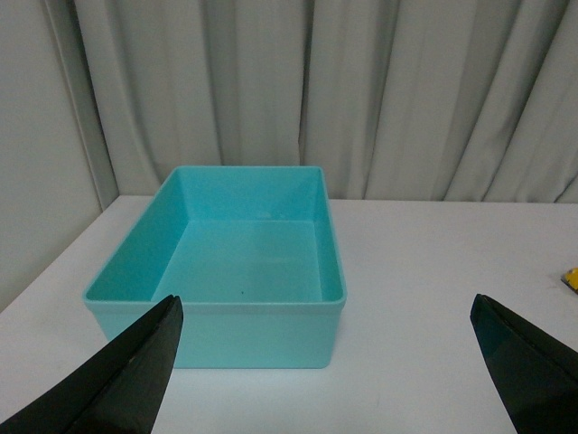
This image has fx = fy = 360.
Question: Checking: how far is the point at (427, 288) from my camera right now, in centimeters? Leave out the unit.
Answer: 48.6

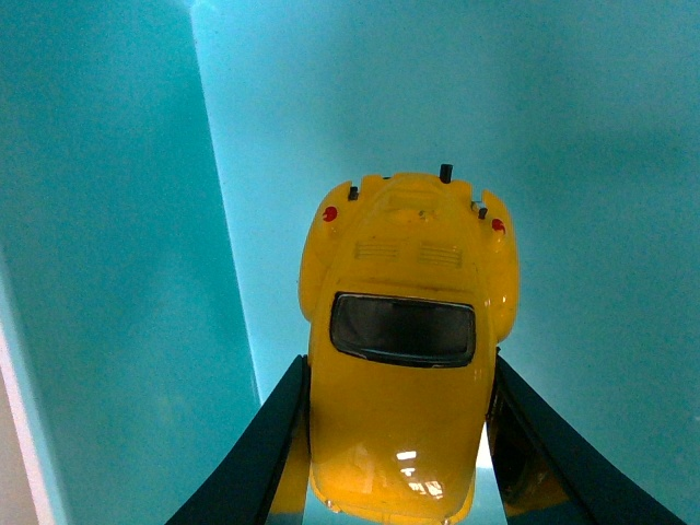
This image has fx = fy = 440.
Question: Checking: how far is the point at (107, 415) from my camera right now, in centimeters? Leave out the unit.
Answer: 12.3

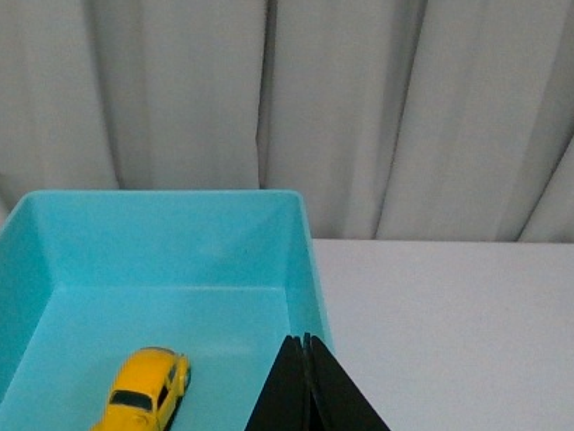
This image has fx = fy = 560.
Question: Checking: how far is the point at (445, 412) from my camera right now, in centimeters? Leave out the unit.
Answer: 41.8

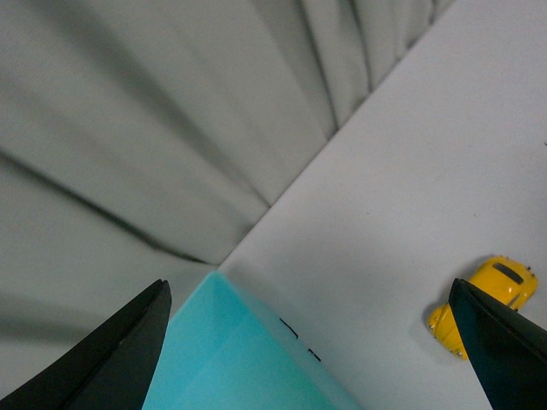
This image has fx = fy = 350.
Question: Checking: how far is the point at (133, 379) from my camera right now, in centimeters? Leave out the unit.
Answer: 7.9

